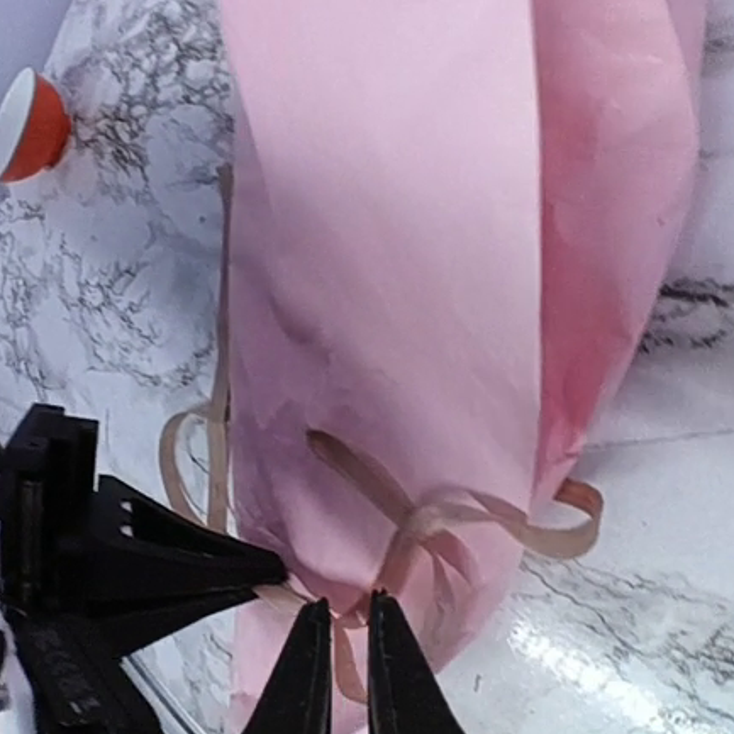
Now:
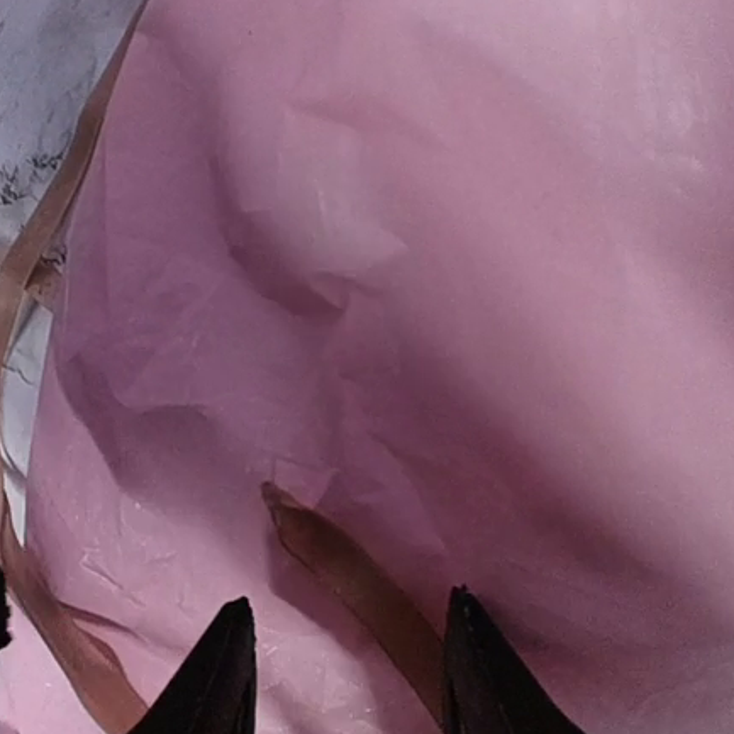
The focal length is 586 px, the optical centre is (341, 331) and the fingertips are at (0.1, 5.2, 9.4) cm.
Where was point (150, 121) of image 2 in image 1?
[246, 300]
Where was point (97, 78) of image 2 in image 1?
[217, 298]
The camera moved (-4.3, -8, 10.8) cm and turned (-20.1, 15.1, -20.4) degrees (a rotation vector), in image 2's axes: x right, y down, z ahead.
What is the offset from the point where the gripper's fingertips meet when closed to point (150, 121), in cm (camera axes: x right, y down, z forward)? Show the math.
In image 1: (246, 300)
Lens distortion: too large to triangulate
Estimated depth ≈ 11.5 cm
Right of the camera ≈ -4.1 cm
Down from the camera ≈ -4.5 cm
From the fingertips = (right, down, depth) - fingertips = (-4.1, -4.5, 11.5) - (0.1, 5.2, 9.4) = (-4.2, -9.7, 2.1) cm
Between the fingers? no
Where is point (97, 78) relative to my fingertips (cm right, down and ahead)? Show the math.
In image 1: (217, 298)
Lens distortion: too large to triangulate
Estimated depth ≈ 15.2 cm
Right of the camera ≈ -7.2 cm
Down from the camera ≈ -7.5 cm
From the fingertips = (right, down, depth) - fingertips = (-7.2, -7.5, 15.2) - (0.1, 5.2, 9.4) = (-7.3, -12.7, 5.8) cm
Between the fingers? no
